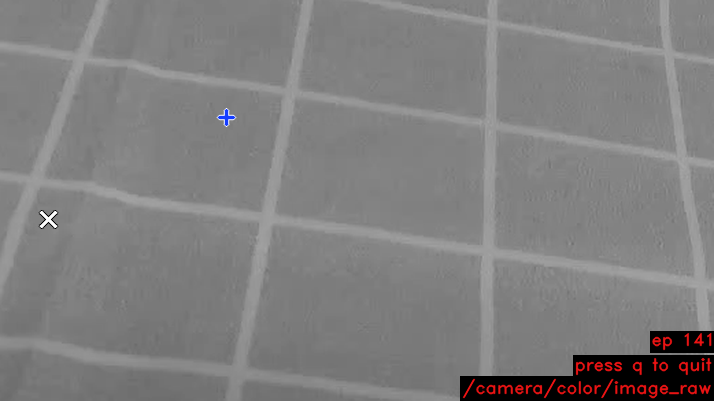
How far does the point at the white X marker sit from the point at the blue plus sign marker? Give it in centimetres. 4.9
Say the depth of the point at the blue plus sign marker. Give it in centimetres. 27.9
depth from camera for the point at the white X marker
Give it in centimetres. 24.9
